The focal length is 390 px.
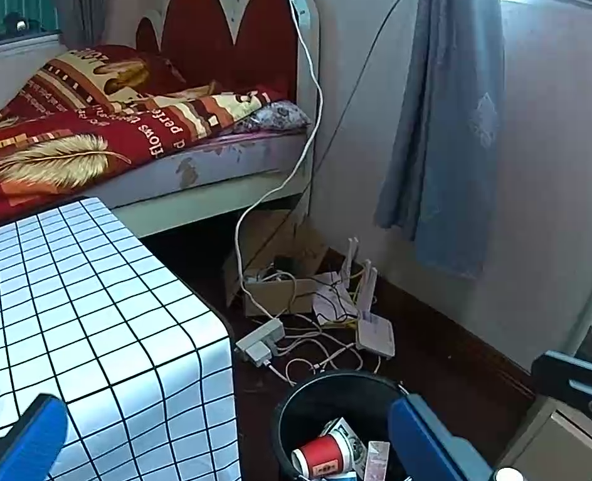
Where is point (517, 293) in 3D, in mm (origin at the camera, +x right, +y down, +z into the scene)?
(572, 114, 856)

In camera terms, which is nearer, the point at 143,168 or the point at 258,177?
the point at 143,168

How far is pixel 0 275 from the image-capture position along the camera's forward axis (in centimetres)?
43.0

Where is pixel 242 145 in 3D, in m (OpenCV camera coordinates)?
(-0.140, -0.264, 1.027)

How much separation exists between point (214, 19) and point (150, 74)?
1.216ft

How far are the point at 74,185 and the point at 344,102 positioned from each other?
0.795 meters

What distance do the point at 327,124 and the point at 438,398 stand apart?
0.860 metres

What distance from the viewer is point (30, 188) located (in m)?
0.640

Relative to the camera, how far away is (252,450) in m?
0.693

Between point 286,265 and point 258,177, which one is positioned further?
point 286,265

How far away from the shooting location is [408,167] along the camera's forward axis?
2.806 feet

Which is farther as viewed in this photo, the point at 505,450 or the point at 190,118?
the point at 190,118

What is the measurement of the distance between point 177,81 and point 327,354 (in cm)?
129.4

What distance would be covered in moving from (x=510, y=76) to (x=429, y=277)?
594 mm

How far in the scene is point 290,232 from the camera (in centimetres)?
128.7

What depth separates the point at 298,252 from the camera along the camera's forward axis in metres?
1.246

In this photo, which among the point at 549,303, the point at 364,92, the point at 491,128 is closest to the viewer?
the point at 491,128

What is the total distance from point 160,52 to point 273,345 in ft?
5.246

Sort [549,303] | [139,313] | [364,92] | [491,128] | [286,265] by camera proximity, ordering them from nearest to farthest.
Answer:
[139,313]
[491,128]
[549,303]
[364,92]
[286,265]

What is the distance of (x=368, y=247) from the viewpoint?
1204 millimetres

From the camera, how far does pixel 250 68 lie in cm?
127.3

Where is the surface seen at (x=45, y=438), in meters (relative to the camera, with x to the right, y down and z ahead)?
(-0.072, 0.058, 0.084)

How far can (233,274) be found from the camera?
113.8cm
